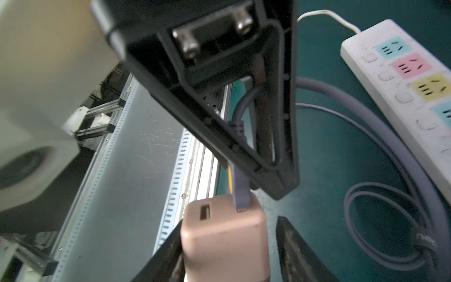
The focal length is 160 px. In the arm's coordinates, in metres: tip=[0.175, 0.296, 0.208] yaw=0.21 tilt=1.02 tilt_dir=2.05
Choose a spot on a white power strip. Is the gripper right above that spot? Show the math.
White power strip: pixel (404, 78)
Going straight down, the gripper lands at: (232, 227)
Error right in the picture ≈ 0.211 m
Error up in the picture ≈ 0.184 m
Picture right, in the arm's axes = (cos(yaw), sin(yaw)) = (cos(0.21), sin(0.21)) = (0.978, 0.208)
Picture up, in the arm's axes = (-sin(yaw), cos(yaw)) = (-0.208, 0.978)
Move = error right × picture right + error up × picture up = 0.211 × (0.978, 0.208) + 0.184 × (-0.208, 0.978) = (0.168, 0.224) m
Goal = tip + move = (0.175, 0.296) + (0.168, 0.224) = (0.343, 0.520) m
Length of the move = √(0.168² + 0.224²) = 0.280 m
Lined up (within 0.02 m)? 0.280 ≥ 0.02, so no
